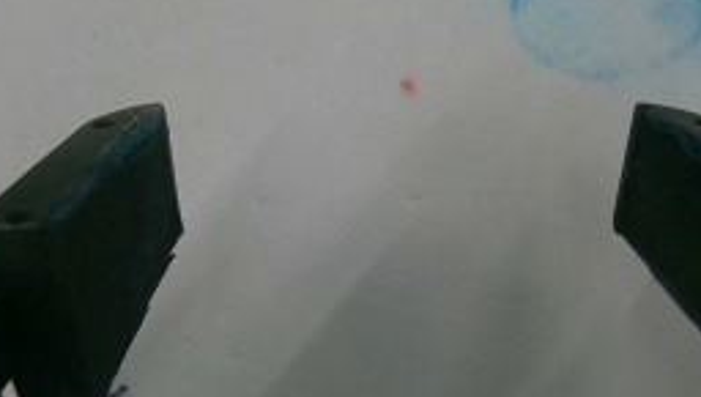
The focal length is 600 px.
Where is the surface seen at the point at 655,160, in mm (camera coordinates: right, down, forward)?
(47, -6, 89)

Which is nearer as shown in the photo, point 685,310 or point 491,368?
point 685,310

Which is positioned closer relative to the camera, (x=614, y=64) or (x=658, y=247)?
(x=658, y=247)

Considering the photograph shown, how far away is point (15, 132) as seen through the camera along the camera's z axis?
16.9cm

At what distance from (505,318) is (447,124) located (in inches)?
1.84

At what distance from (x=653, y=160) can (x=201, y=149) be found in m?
0.105

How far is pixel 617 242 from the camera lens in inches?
4.69

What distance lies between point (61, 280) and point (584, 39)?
12.2 centimetres

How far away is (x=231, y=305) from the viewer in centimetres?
13.3

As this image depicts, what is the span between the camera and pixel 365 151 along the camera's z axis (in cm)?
14.1

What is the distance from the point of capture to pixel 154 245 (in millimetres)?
95

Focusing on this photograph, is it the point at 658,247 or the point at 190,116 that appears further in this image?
the point at 190,116

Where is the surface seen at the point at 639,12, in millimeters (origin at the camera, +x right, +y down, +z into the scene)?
(69, -45, 139)

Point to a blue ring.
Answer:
[612, 1]

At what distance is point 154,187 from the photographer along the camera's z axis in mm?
95

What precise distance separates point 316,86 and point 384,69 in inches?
0.71

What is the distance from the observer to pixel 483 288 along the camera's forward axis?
12.2 centimetres

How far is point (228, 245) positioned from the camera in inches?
5.48
